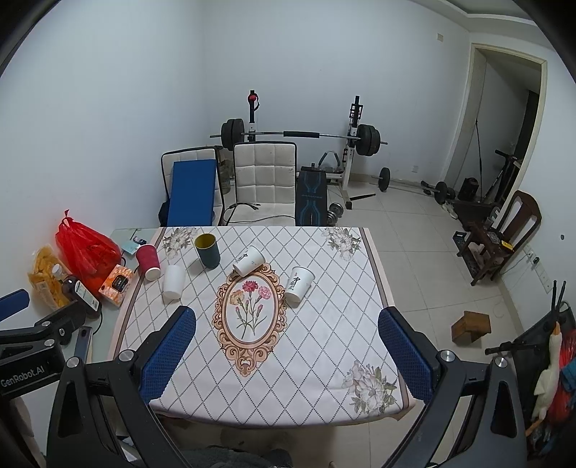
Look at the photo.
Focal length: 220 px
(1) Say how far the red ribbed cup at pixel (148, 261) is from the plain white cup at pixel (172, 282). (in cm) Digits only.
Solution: 14.2
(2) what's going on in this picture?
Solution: a robot gripper's view of a room with a table covered in a patterned cloth with some cups on it, and chairs and a barbell rack behind it.
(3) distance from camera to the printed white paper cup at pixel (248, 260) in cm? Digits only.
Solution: 68.0
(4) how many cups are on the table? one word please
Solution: five
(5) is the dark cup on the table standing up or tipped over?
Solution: standing upright
